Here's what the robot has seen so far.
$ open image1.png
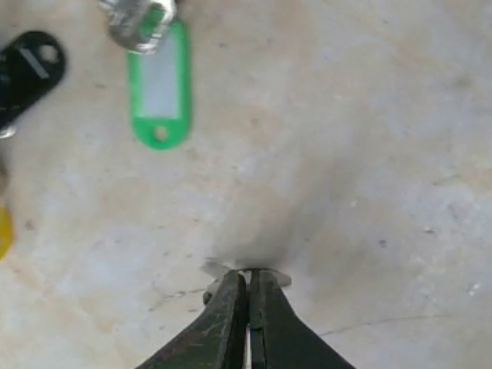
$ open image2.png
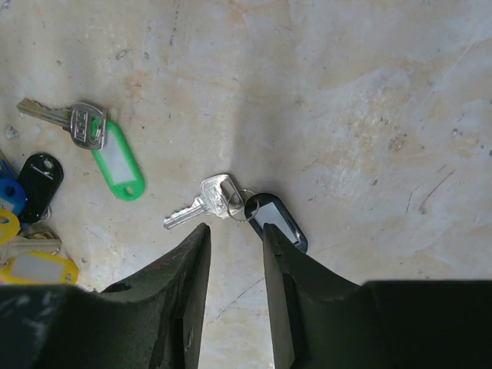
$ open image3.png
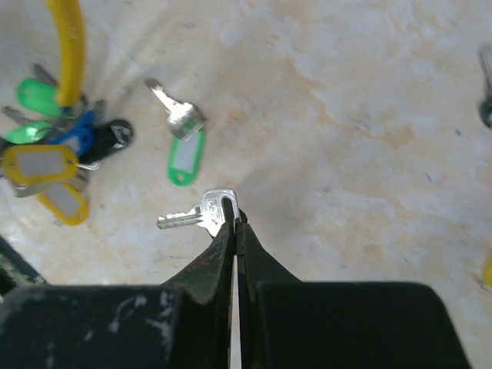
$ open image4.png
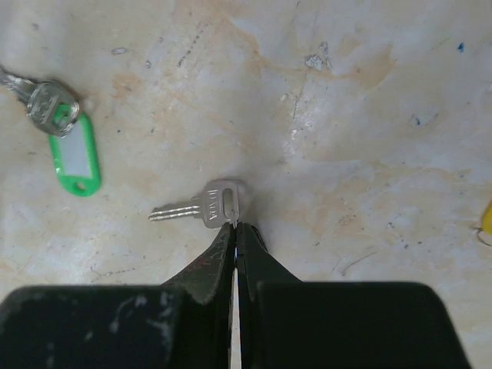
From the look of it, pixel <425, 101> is 141 millimeters from the camera.
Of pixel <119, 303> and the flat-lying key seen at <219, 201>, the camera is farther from the flat-lying key seen at <219, 201>.
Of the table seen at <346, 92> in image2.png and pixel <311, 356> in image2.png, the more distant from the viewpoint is the table seen at <346, 92> in image2.png.
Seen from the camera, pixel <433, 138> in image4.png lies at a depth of 149 millimeters.
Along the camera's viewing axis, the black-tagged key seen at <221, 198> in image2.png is 171 millimeters out.
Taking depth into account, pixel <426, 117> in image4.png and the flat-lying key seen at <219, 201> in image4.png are 111 millimeters apart.
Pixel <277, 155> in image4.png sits 153 millimeters from the camera.
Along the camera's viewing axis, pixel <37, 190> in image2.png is 179 millimeters out.
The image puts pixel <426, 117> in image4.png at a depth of 144 millimeters.
